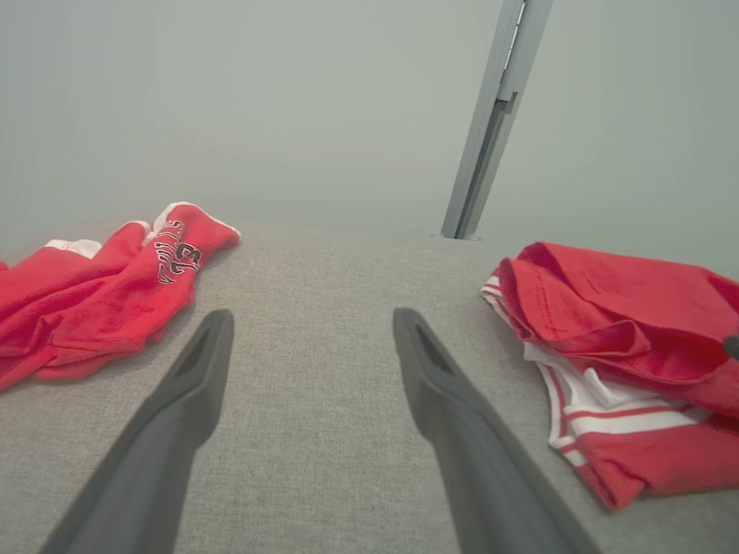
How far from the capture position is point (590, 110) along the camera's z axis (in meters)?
0.729

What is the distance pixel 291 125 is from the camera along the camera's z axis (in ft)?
2.272

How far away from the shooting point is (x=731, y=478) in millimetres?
221

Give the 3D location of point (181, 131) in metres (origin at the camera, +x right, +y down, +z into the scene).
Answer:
(-0.329, -0.255, 0.679)

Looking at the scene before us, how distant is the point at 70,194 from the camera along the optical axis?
0.715m

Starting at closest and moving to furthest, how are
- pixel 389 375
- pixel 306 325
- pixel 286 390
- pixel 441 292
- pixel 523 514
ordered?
pixel 523 514
pixel 286 390
pixel 389 375
pixel 306 325
pixel 441 292

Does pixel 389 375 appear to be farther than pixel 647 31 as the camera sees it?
No

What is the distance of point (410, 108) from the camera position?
69.9 centimetres

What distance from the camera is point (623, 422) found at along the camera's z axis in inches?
8.91

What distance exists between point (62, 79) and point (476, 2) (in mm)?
675

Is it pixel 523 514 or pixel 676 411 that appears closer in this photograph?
pixel 523 514

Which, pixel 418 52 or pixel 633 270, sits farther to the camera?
pixel 418 52

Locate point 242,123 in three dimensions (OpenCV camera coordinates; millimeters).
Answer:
(-219, -265, 684)

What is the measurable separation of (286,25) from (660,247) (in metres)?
0.820

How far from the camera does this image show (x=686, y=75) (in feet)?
2.322

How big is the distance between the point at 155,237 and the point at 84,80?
1.827 ft

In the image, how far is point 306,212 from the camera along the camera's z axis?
774mm

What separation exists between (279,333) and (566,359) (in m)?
0.181

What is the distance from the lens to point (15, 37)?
57.7cm

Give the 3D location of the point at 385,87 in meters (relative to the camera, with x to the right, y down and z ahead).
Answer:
(0.025, -0.312, 0.678)

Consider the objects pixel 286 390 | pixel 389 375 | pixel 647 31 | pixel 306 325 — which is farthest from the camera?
pixel 647 31

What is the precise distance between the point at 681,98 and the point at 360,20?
550 millimetres

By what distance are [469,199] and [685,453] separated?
630mm
